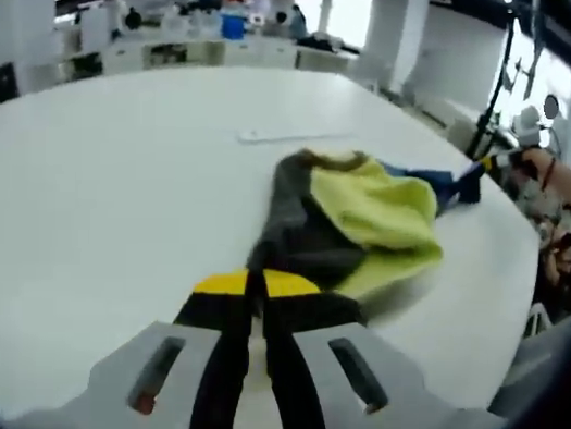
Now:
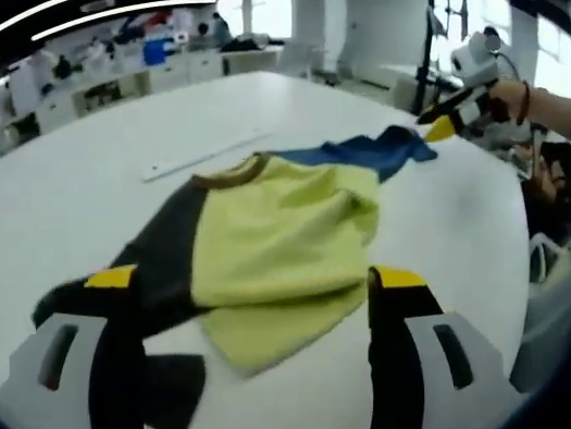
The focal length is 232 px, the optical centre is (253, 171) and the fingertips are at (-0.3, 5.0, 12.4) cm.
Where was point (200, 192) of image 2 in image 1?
[306, 167]
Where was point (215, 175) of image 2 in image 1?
[324, 156]
